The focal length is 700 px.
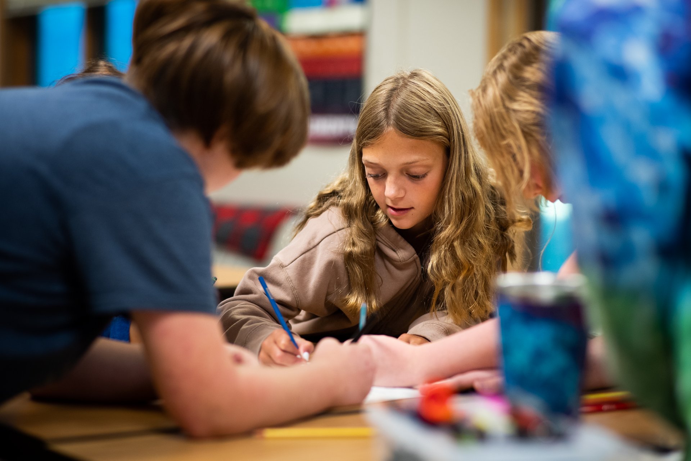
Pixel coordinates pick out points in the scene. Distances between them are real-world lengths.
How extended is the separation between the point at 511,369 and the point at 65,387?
1.80ft

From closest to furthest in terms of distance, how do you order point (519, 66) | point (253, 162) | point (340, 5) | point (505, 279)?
point (505, 279)
point (253, 162)
point (519, 66)
point (340, 5)

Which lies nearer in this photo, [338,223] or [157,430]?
[157,430]

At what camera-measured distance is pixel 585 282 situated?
565 mm

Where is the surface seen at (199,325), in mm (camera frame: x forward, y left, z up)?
(688, 143, -93)

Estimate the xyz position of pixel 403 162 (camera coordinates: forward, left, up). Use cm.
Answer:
(139, -12, 14)

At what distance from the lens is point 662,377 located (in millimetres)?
549

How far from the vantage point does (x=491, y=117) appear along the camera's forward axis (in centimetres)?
108

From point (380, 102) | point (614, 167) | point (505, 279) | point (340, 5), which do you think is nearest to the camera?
point (614, 167)

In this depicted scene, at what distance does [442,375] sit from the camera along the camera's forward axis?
97 cm

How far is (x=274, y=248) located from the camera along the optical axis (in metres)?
4.02

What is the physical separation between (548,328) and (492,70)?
60cm

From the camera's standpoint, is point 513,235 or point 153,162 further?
point 513,235

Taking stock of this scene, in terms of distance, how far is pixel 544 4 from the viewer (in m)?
3.42

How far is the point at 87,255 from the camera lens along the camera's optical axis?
0.67 metres

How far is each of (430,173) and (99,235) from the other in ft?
2.86

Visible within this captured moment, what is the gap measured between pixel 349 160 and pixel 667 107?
105cm

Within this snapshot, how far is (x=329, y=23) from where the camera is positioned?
3.97 metres

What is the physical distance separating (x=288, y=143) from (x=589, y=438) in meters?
0.50

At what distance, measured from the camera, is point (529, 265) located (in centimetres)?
231

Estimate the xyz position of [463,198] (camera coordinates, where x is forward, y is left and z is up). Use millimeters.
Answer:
(1452, -245, 66)

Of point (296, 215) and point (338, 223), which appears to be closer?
point (338, 223)

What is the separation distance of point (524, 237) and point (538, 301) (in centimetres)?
148
